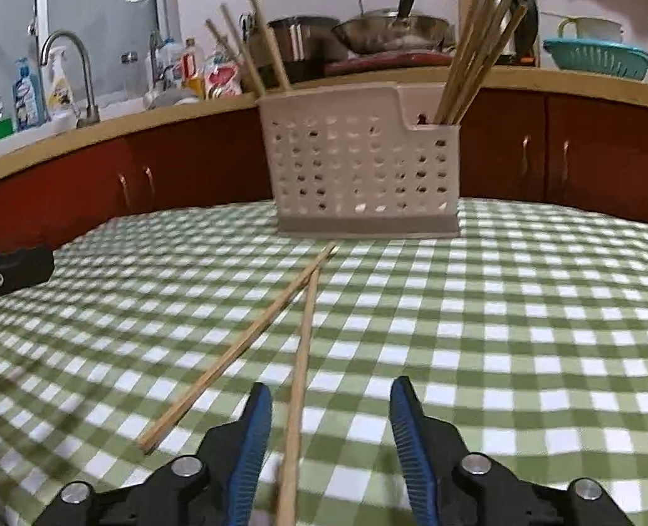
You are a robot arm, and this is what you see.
From the camera's viewpoint, the closer of point x=235, y=82 and point x=279, y=250 is point x=279, y=250.
The straight-line distance between point x=238, y=104 and point x=153, y=462 is 945 mm.
In camera coordinates, point x=238, y=104 has a depth of 933 mm.
Looking through the camera, point x=168, y=77 is about 1178 mm away.
In camera coordinates, point x=546, y=27 has a depth of 739 mm.
In the comparison between point x=153, y=462 and point x=358, y=122, the closer to the camera is point x=153, y=462.
